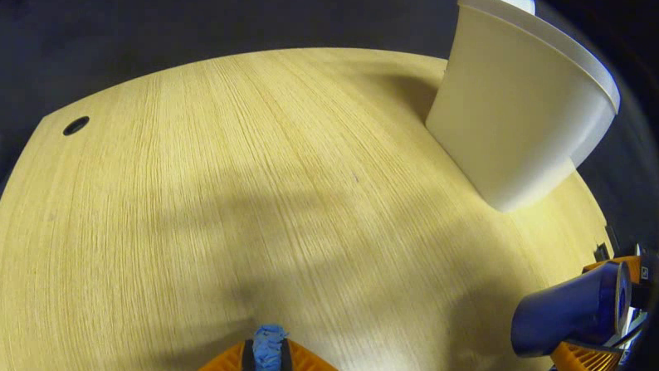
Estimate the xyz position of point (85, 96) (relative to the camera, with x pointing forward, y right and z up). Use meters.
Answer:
(0.337, -0.453, 0.244)

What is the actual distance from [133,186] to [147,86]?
0.266 m

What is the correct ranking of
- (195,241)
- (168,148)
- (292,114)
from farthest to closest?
1. (292,114)
2. (168,148)
3. (195,241)

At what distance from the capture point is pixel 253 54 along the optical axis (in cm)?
44.7

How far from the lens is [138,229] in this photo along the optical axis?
183mm

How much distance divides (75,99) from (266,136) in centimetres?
45.0

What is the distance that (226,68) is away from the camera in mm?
395

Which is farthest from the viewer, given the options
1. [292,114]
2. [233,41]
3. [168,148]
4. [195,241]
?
[233,41]

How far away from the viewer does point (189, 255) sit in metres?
0.179

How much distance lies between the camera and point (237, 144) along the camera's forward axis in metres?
0.266

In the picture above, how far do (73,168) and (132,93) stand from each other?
0.194 metres

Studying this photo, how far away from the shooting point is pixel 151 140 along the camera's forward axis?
0.844ft

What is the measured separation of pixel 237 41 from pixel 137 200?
1.314 feet

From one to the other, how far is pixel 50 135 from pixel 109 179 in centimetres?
26.0

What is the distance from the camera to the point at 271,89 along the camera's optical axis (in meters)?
0.352

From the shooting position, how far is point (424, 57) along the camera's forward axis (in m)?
0.598

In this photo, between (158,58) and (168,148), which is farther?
(158,58)

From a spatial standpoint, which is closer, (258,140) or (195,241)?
(195,241)

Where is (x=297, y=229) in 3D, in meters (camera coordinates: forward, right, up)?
(0.214, -0.026, -0.041)

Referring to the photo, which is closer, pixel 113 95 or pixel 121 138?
pixel 121 138

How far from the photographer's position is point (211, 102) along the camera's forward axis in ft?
1.040

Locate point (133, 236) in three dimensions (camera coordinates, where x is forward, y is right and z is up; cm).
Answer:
(17.8, -16.7, -4.3)

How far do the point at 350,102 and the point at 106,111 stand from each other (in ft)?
1.226
